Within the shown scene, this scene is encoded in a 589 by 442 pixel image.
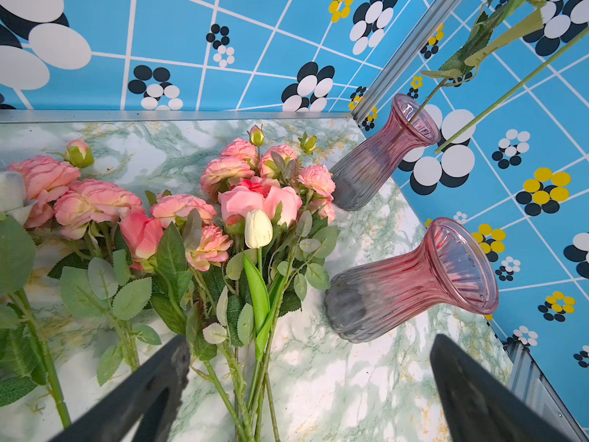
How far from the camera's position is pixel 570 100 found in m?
0.444

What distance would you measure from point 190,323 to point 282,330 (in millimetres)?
131

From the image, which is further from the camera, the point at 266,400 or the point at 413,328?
the point at 413,328

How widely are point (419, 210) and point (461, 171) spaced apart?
0.153m

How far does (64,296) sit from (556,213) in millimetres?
816

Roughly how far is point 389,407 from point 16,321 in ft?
1.450

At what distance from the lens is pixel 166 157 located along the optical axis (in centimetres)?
39.8

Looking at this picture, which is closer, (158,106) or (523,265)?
(158,106)

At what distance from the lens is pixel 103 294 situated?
25.3 cm

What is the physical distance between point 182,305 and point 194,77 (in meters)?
0.373

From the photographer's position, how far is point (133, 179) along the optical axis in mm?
359

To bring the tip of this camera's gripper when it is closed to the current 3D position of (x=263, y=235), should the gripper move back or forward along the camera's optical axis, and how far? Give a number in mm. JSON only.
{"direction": "forward", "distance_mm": 204}

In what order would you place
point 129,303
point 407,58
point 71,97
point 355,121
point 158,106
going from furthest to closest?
point 355,121, point 407,58, point 158,106, point 71,97, point 129,303

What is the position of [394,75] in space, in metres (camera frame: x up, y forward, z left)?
(0.388, 0.674, -0.287)

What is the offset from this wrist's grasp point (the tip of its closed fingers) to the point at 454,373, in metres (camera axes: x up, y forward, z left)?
(-0.001, -0.017, -0.047)

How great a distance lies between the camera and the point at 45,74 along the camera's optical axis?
337mm

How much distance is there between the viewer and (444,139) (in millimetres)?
628

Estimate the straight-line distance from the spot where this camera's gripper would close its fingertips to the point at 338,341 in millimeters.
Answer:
327

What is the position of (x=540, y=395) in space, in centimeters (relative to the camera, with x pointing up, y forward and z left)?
(-36.8, 55.0, -55.5)

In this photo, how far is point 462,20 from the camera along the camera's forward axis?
54.0cm

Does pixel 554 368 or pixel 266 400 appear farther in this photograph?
pixel 554 368

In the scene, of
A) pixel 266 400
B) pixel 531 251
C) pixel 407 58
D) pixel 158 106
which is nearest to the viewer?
pixel 266 400

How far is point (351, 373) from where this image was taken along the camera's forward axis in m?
0.377

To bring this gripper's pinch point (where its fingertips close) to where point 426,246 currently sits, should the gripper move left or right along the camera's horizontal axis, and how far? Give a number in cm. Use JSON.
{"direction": "right", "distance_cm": 13.3}

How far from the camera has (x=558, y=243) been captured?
50.8 cm

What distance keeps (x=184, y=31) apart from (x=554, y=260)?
832 mm

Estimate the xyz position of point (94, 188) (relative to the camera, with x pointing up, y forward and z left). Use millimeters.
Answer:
(33, 271, 211)
